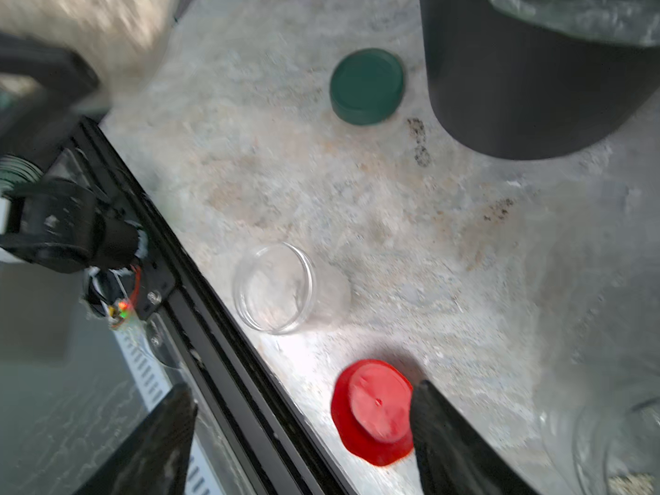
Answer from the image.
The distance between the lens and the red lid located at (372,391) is 27.3 cm.
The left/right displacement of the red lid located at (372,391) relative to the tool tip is 6.6 cm right.
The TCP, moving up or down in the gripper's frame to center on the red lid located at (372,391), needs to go 15.9 cm down.
